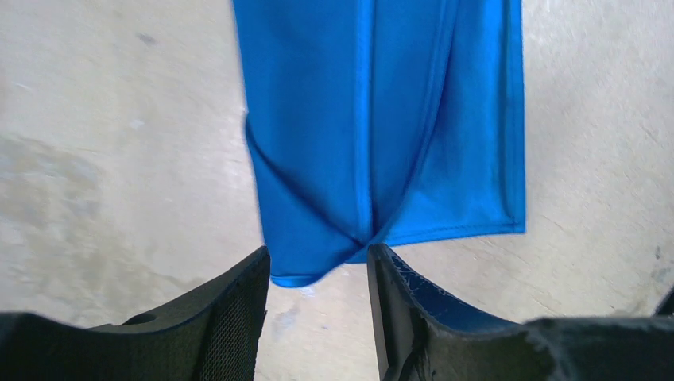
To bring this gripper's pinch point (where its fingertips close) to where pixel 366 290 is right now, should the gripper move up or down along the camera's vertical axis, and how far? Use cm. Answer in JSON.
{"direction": "down", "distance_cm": 4.7}

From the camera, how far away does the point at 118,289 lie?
10.74 inches

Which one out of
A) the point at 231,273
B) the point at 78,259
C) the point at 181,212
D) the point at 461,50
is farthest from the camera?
the point at 78,259

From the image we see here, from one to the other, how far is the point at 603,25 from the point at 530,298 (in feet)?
0.585

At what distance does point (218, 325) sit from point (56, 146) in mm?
231

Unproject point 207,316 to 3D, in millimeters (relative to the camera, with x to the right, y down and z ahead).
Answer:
(-30, 27, 76)

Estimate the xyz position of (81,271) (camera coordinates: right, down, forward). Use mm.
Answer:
(-207, 62, 269)

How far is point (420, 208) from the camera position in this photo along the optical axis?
0.216m

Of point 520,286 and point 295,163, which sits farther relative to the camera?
point 520,286

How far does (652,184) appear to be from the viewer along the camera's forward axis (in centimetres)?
20.8

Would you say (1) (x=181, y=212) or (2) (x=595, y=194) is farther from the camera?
(1) (x=181, y=212)

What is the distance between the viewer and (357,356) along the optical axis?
0.919ft

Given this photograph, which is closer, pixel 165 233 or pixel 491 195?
pixel 491 195

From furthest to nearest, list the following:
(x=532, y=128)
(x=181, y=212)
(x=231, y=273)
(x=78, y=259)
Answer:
1. (x=78, y=259)
2. (x=181, y=212)
3. (x=532, y=128)
4. (x=231, y=273)

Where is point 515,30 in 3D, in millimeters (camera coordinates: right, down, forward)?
(90, -85, 176)

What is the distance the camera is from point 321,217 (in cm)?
21.9

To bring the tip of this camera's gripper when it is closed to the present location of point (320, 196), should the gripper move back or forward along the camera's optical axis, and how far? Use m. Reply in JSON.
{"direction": "forward", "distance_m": 0.068}

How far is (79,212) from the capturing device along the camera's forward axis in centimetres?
24.7

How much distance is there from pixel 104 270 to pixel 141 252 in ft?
0.130

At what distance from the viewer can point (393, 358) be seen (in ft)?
0.335

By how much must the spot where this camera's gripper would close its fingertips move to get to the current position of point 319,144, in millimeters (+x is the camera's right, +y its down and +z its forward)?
(-6, -55, 58)

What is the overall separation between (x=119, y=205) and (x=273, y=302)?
13.2cm

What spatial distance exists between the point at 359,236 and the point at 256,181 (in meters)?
0.075

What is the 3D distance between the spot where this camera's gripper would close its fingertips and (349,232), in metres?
0.072

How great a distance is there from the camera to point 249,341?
0.107 m

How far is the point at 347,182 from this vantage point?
0.212m

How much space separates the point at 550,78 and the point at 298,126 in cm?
14.5
